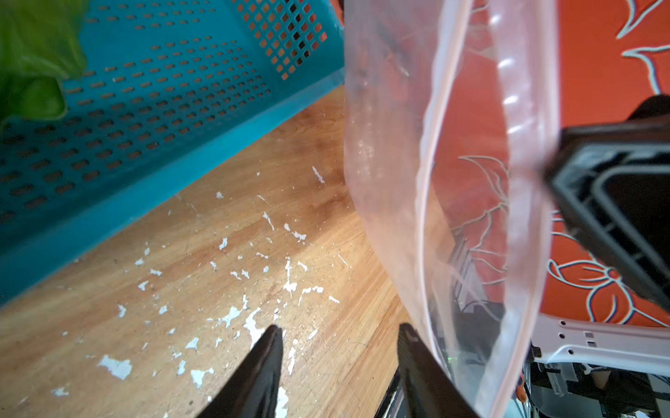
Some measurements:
In gripper coordinates, how is the teal basket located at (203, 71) offset from the fingertips, in cm? -> To land the fingertips on the teal basket, translate the gripper 14.4cm to the left, 9.1cm up and 21.8cm forward.
